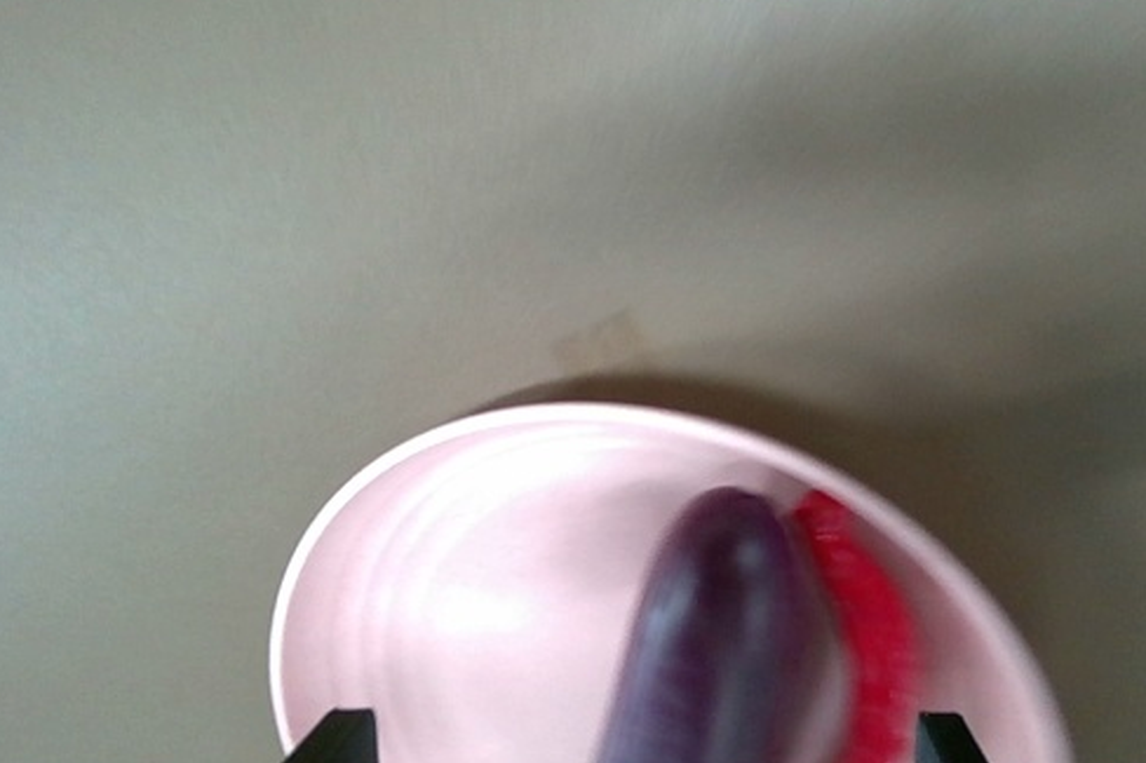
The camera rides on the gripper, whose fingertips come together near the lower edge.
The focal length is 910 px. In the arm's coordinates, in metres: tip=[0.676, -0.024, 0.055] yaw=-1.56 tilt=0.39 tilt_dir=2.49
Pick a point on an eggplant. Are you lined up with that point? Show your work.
Eggplant: pixel (733, 623)
Going straight down, the gripper lands at: (678, 663)
Gap right in the picture ≈ 0.010 m
Gap up in the picture ≈ 0.008 m
Picture right, in the arm's axes = (cos(yaw), sin(yaw)) = (cos(-1.56), sin(-1.56)) = (0.011, -1.000)
Picture up, in the arm's axes = (-sin(yaw), cos(yaw)) = (1.000, 0.011)
Move = gap right * picture right + gap up * picture up = 0.010 * (0.011, -1.000) + 0.008 * (1.000, 0.011) = (0.008, -0.010) m
Goal = tip + move = (0.676, -0.024) + (0.008, -0.010) = (0.684, -0.034) m
Length of the move = sqrt(0.008^2 + (-0.010)^2) = 0.013 m
Lined up (within 0.02 m)? 0.013 < 0.02, so yes
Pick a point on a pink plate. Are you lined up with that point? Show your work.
Pink plate: pixel (456, 599)
Going straight down, the gripper lands at: (678, 663)
Gap right in the picture ≈ -0.070 m
Gap up in the picture ≈ -0.020 m, ignoring height (the point only appears above the landing spot because of the viewpoint)
Picture right, in the arm's axes = (cos(yaw), sin(yaw)) = (cos(-1.56), sin(-1.56)) = (0.011, -1.000)
Picture up, in the arm's axes = (-sin(yaw), cos(yaw)) = (1.000, 0.011)
Move = gap right * picture right + gap up * picture up = -0.070 * (0.011, -1.000) + (-0.020) * (1.000, 0.011) = (-0.021, 0.070) m
Goal = tip + move = (0.676, -0.024) + (-0.021, 0.070) = (0.655, 0.046) m
Length of the move = sqrt((-0.021)^2 + 0.070^2) = 0.073 m
Lined up (within 0.02 m)? 0.073 >= 0.02, so no
